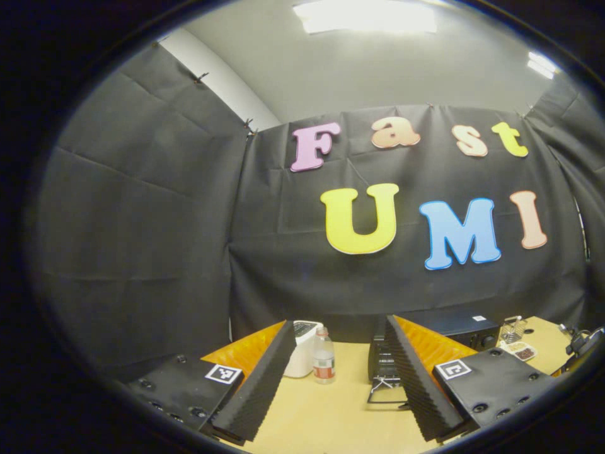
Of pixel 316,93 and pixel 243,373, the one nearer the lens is pixel 243,373.
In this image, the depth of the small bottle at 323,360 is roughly 43.6 cm.
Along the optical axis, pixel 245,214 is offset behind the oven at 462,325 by 76.3 cm.
